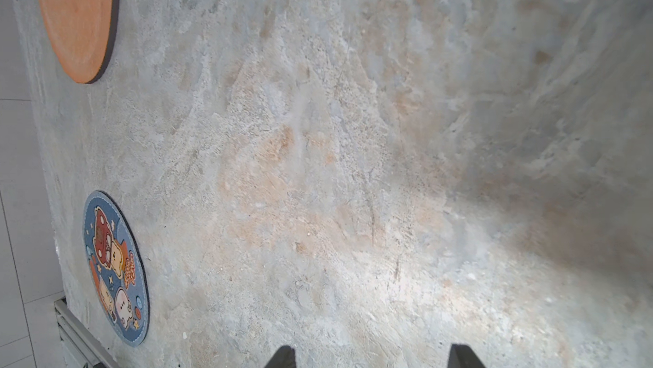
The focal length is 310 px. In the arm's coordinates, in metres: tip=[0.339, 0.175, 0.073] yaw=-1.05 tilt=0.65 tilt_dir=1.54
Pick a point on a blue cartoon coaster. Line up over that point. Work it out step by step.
Blue cartoon coaster: at (110, 249)
Where the gripper would land: (443, 281)
Offset right in the image ~ -0.424 m
Offset up in the image ~ -0.072 m, ignoring height (the point only appears above the landing spot because of the viewpoint)
Image right, in the arm's axes = (cos(yaw), sin(yaw)) = (cos(-1.05), sin(-1.05)) = (0.498, -0.867)
Image up, in the arm's axes = (-sin(yaw), cos(yaw)) = (0.867, 0.498)
Move = offset right * image right + offset up * image up = -0.424 * (0.498, -0.867) + (-0.072) * (0.867, 0.498) = (-0.274, 0.332) m
Target = tip + move = (0.339, 0.175) + (-0.274, 0.332) = (0.065, 0.507) m
Distance to move = sqrt((-0.274)**2 + 0.332**2) = 0.430 m
Lined up before the move (within 0.02 m)? 0.430 >= 0.02, so no
